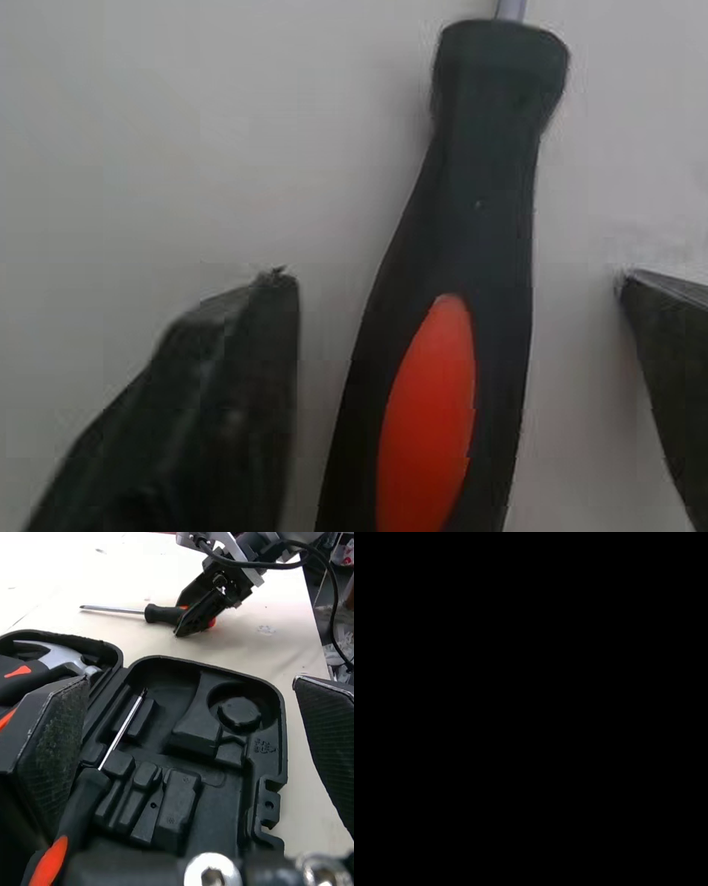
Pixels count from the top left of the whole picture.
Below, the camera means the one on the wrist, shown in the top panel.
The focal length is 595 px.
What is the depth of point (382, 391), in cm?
7.8
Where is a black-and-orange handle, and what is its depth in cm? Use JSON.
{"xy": [440, 452], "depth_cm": 7.3}
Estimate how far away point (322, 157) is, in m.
0.11
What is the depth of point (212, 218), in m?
0.11
